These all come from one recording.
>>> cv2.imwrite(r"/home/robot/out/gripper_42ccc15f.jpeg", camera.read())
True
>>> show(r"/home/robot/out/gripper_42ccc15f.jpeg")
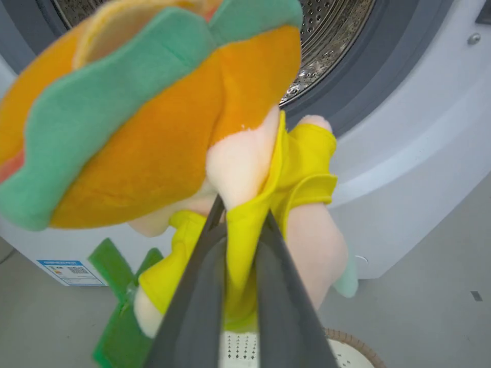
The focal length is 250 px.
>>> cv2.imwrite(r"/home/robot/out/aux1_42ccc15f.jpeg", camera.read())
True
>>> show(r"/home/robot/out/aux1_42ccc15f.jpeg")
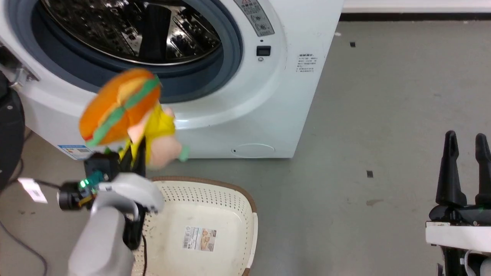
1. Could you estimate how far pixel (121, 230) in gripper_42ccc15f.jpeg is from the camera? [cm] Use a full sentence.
Measured from the camera, pixel (121, 230) in gripper_42ccc15f.jpeg is 33.2 centimeters away.
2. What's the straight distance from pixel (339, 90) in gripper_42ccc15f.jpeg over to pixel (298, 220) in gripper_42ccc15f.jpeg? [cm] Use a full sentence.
A string stretched from pixel (339, 90) in gripper_42ccc15f.jpeg to pixel (298, 220) in gripper_42ccc15f.jpeg would measure 18.6 centimeters.
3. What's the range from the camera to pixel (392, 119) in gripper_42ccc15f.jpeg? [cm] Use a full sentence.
The camera depth at pixel (392, 119) in gripper_42ccc15f.jpeg is 23.8 centimeters.
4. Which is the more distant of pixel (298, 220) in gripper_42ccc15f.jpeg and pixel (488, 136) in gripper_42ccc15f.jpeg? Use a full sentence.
In terms of distance to the camera, between pixel (298, 220) in gripper_42ccc15f.jpeg and pixel (488, 136) in gripper_42ccc15f.jpeg the larger belongs to pixel (488, 136) in gripper_42ccc15f.jpeg.
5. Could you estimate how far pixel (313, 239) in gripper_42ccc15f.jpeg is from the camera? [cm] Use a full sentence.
Pixel (313, 239) in gripper_42ccc15f.jpeg appears at a camera distance of 10.7 centimeters.
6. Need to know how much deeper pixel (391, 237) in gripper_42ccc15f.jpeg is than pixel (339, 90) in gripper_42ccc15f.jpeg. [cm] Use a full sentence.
The depth gap between pixel (339, 90) in gripper_42ccc15f.jpeg and the farther pixel (391, 237) in gripper_42ccc15f.jpeg is 12.5 centimeters.
